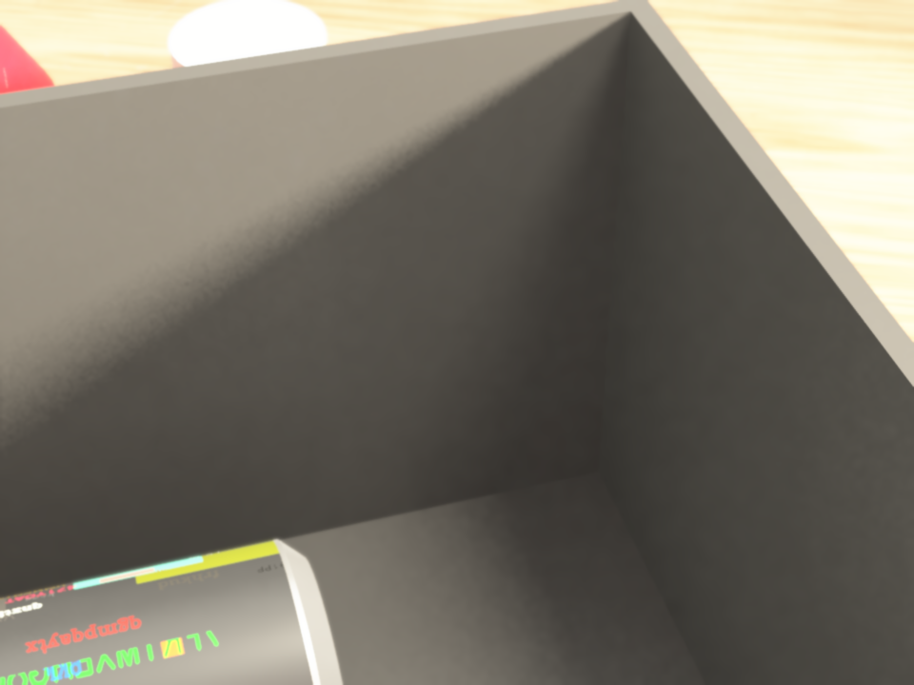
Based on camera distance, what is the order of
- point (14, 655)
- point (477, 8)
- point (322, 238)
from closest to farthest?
point (14, 655) → point (322, 238) → point (477, 8)

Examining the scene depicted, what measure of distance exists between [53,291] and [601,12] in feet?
0.36

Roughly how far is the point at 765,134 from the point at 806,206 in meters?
0.24

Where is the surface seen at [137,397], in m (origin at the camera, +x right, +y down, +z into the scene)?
(-0.062, 0.011, 0.320)

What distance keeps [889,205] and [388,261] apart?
19.3 centimetres

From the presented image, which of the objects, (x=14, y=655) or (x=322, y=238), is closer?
(x=14, y=655)

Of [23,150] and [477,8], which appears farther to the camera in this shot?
[477,8]

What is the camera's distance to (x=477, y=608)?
1.120ft

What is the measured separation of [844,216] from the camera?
45.0 centimetres

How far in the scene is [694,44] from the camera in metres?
0.52

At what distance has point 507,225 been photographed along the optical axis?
31.9 cm

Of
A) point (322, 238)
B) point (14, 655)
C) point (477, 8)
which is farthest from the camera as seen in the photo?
point (477, 8)

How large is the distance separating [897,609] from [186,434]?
151mm

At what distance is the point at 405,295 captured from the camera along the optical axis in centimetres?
32.3

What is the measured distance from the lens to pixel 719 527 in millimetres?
301

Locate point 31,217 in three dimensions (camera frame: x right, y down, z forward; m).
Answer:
(-0.074, -0.022, 0.287)

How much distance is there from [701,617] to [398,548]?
0.07 meters

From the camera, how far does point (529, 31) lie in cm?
29.2

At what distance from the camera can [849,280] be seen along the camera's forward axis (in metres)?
0.24

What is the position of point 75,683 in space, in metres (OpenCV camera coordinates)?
(-0.061, 0.055, 0.263)

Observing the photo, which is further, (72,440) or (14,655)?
(72,440)

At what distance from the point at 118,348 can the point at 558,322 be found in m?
0.09

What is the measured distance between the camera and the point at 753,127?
0.48m
